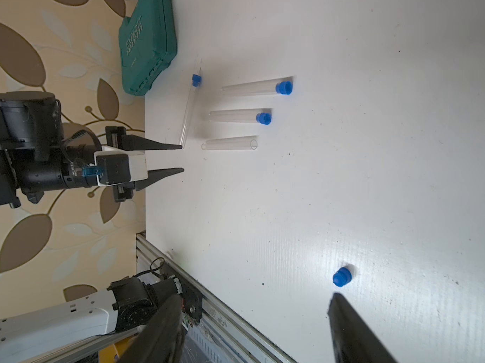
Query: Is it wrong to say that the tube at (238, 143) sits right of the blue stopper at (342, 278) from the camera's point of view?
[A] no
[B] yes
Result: B
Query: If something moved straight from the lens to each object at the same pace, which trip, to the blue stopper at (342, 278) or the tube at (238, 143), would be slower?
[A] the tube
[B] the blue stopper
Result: A
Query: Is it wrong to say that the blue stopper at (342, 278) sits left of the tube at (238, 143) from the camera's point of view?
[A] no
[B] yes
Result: B
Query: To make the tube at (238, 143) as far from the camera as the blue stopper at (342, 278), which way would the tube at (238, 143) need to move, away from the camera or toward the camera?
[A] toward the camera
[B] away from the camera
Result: A
